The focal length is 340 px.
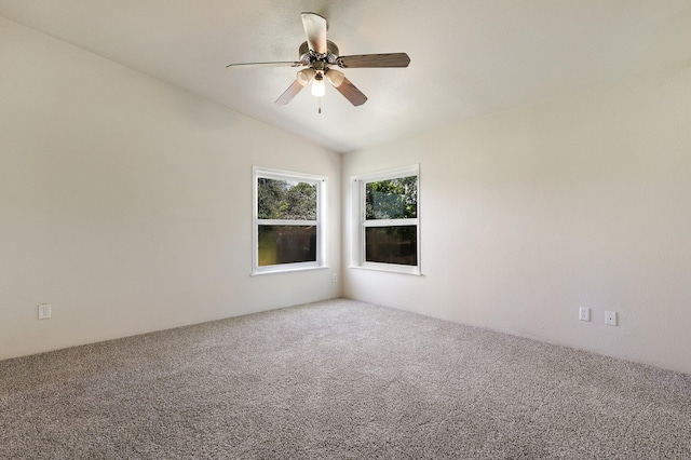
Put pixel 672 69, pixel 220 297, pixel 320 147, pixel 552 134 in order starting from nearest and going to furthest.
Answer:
pixel 672 69, pixel 552 134, pixel 220 297, pixel 320 147

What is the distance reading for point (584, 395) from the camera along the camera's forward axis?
2059mm

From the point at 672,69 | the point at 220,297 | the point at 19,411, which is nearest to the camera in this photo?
the point at 19,411

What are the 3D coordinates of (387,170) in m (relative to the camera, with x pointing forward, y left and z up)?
(4.38, -0.54, 0.78)

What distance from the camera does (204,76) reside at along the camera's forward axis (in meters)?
3.19

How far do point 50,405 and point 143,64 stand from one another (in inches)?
111

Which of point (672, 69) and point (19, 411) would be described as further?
point (672, 69)

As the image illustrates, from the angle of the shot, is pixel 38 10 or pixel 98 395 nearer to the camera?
pixel 98 395

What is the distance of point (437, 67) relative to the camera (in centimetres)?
265

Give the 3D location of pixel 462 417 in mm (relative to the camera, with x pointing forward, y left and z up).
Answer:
(1823, -635, -1015)

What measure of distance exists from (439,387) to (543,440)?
2.12ft

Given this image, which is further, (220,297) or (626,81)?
(220,297)

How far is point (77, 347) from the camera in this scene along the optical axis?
293 cm

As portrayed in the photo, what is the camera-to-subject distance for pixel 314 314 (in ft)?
13.1

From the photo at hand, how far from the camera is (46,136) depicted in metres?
2.81

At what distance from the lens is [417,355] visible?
272 centimetres

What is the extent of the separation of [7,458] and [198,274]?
7.34 feet

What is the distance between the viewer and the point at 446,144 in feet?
12.3

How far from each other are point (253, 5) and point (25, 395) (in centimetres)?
284

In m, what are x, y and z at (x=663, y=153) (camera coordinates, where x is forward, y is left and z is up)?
(2.44, -2.30, 0.55)

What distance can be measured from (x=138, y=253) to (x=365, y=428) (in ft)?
8.99

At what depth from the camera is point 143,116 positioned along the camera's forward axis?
330 centimetres

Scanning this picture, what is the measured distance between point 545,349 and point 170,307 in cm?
357
